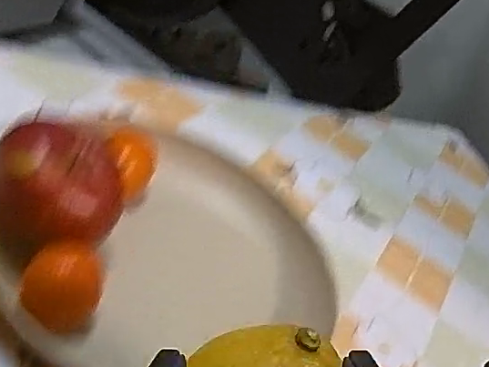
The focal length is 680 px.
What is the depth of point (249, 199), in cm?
41.4
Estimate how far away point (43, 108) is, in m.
0.416
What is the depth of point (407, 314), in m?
0.430
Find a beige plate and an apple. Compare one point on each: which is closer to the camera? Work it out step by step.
Beige plate: at (210, 254), depth ~ 38.0 cm
Apple: at (48, 185), depth ~ 28.8 cm
Comparison: 28.8 < 38.0
Answer: apple
